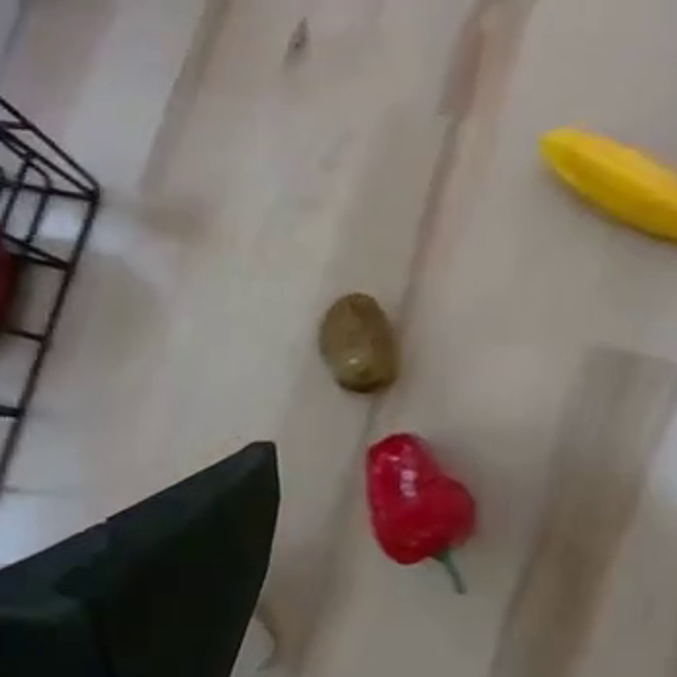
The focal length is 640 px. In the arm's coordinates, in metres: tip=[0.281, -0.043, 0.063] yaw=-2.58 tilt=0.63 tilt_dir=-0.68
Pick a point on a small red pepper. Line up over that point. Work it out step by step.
Small red pepper: pixel (419, 497)
Where the gripper would land: (531, 486)
Gap right in the image: about -0.027 m
Gap up in the image: about -0.003 m
Image right, in the arm's axes = (cos(yaw), sin(yaw)) = (cos(-2.58), sin(-2.58)) = (-0.846, -0.533)
Image up, in the arm's axes = (-sin(yaw), cos(yaw)) = (0.533, -0.846)
Move = gap right * image right + gap up * image up = -0.027 * (-0.846, -0.533) + (-0.003) * (0.533, -0.846) = (0.021, 0.017) m
Target = tip + move = (0.281, -0.043) + (0.021, 0.017) = (0.302, -0.026) m
Length of the move = sqrt(0.021^2 + 0.017^2) = 0.027 m
Lined up before moving (within 0.02 m)? 0.027 >= 0.02, so no
